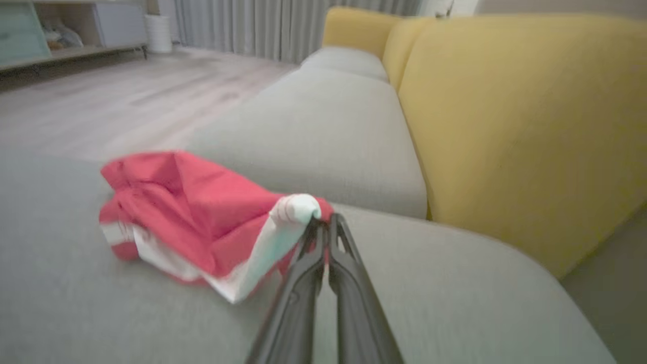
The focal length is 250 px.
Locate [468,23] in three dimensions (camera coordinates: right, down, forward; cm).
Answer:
(41.6, -51.5, 69.7)

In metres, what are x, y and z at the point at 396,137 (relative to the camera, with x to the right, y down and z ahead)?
(0.199, -0.178, 0.684)

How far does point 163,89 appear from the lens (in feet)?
5.770

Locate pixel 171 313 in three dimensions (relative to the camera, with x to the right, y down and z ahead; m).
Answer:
(-0.126, 0.092, 0.202)

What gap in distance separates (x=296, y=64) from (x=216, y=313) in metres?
3.447

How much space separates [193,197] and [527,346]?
35.3cm

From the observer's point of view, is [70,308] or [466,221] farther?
[466,221]

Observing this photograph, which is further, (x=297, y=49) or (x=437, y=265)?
(x=297, y=49)

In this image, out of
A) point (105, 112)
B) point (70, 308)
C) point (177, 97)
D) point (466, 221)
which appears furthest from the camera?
point (177, 97)

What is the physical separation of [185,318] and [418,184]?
1.574 ft

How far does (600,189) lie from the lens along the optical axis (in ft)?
1.281

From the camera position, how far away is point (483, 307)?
262 mm

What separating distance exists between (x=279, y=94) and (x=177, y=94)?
1.322 metres

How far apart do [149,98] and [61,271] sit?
1.807 m

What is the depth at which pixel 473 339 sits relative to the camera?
0.754ft

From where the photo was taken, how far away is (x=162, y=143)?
1167 mm

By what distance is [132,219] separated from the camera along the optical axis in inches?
8.79

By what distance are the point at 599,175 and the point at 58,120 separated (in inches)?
80.25

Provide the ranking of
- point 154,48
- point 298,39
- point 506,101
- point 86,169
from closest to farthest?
1. point 86,169
2. point 506,101
3. point 154,48
4. point 298,39

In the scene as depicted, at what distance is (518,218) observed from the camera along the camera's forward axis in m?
0.449

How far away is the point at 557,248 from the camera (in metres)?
0.475

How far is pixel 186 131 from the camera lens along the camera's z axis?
1.294 metres
